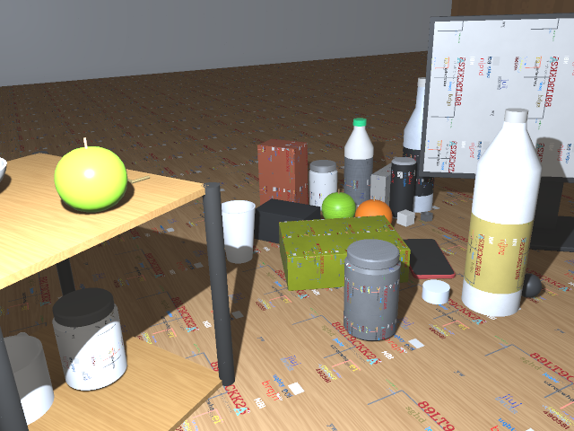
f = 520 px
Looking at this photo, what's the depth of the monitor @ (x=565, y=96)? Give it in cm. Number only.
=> 97.8
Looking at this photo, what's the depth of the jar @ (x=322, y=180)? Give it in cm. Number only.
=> 120.3
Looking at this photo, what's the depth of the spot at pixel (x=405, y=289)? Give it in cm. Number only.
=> 88.9
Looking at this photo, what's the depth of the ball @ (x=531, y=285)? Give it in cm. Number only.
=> 83.4
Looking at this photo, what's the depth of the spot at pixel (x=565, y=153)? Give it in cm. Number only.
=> 101.5
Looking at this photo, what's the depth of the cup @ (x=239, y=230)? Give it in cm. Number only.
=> 96.1
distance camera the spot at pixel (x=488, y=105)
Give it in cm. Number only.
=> 101.4
